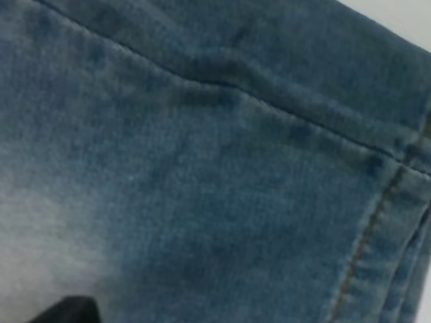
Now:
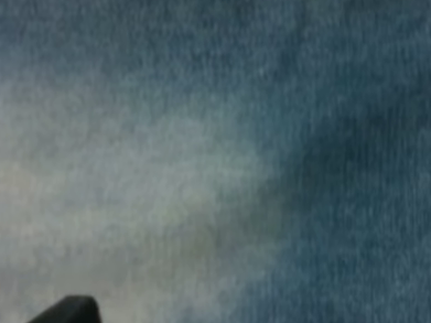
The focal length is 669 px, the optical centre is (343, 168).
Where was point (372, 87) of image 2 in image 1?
[223, 222]
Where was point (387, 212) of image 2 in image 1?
out of view
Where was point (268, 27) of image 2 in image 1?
[150, 144]
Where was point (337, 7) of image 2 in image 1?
[215, 147]
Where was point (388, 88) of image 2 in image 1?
[236, 227]
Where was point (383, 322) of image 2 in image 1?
out of view
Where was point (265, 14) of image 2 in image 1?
[151, 133]
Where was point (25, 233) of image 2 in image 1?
out of view
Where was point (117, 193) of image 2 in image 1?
out of view
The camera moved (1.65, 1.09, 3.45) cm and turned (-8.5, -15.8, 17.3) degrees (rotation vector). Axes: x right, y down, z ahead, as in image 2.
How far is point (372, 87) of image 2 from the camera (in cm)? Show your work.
Same point in image 1: (223, 222)
Lens distortion: small
Without the rotation = (223, 222) rotated by (8.5, 15.8, -17.3) degrees = (413, 129)
Disparity in y = 129 − 87 = 42 px
Pixels from centre = 129 − 168 = -39 px
Depth = (focal length × move down − pixels from centre × move ahead) ÷ disparity = (669 × 1.09 − (-39) × 3.45) ÷ 42 = (729.21 − (-134.55)) ÷ 42 = 863.76 ÷ 42 = 20.6 cm
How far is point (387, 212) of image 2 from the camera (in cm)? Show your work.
Same point in image 1: out of view, so can't triangulate
Depth ≈ 20.9 cm
